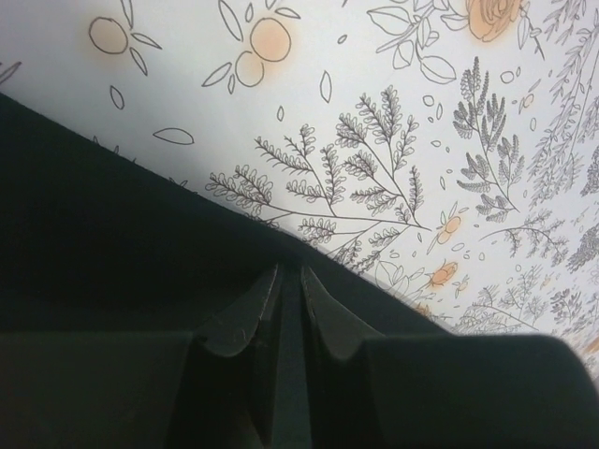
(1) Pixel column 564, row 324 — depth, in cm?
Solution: I'd estimate 39.0cm.
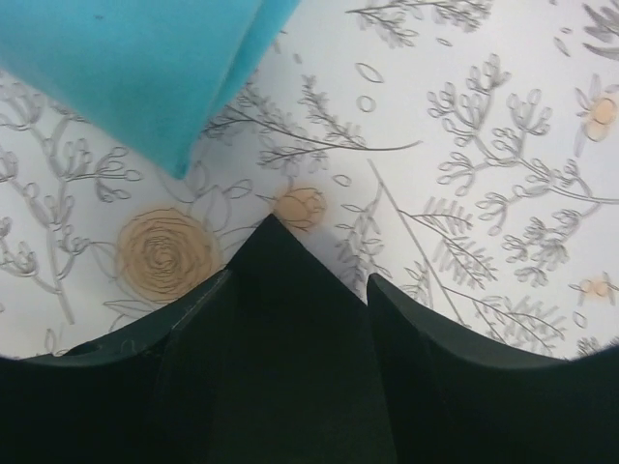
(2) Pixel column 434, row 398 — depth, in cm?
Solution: I'd estimate 7.3cm.
